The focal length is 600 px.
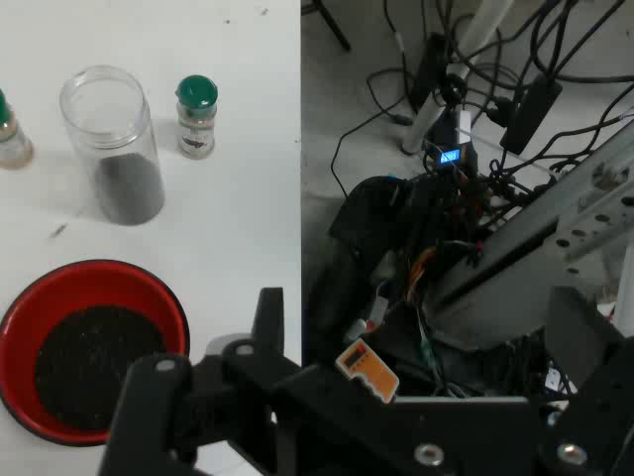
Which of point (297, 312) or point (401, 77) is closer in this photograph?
point (297, 312)

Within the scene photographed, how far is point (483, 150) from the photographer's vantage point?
1.332 meters

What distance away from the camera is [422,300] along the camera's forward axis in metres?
0.932

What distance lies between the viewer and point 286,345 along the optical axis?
589mm

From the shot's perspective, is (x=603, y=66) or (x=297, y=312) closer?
(x=297, y=312)

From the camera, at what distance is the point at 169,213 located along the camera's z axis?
618 millimetres

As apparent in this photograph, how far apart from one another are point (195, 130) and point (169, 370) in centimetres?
48.8

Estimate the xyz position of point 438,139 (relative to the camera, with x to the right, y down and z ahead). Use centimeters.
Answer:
(25.6, -20.8, 127.6)

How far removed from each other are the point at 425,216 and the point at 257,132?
1.186 feet

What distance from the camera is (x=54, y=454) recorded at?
1.708 feet

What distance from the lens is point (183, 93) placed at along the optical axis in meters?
0.554

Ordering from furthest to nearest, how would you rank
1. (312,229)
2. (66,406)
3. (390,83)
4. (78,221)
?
1. (390,83)
2. (312,229)
3. (78,221)
4. (66,406)

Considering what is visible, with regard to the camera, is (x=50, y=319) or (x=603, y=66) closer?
(x=50, y=319)

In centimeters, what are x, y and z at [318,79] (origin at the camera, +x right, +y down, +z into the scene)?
(0.2, -35.4, 134.8)

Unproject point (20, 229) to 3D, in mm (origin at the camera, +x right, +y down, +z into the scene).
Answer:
(-289, -7, 588)

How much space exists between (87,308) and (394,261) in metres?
0.521

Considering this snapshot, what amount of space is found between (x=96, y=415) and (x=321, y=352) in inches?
21.21

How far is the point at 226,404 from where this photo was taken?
0.130 metres

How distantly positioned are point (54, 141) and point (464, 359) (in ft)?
2.180

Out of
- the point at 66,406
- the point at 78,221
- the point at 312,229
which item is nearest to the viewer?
the point at 66,406

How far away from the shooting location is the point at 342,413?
0.350 ft

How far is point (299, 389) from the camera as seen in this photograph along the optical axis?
11.5 centimetres

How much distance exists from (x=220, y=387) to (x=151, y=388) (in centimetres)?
1.6
